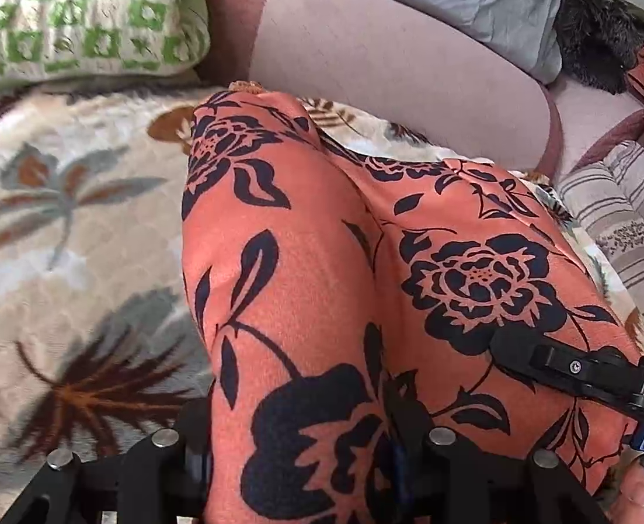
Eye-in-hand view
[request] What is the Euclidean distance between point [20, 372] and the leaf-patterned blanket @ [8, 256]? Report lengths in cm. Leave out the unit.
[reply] 9.2
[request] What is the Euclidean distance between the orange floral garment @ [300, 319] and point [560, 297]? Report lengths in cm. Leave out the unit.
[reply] 13.2
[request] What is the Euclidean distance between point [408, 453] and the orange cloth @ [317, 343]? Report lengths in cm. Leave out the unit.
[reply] 3.5
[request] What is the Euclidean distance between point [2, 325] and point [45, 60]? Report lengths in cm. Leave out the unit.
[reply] 30.9
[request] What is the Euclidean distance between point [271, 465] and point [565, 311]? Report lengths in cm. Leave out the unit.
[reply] 14.6
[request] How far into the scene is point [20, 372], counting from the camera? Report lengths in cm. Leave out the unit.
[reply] 14.0
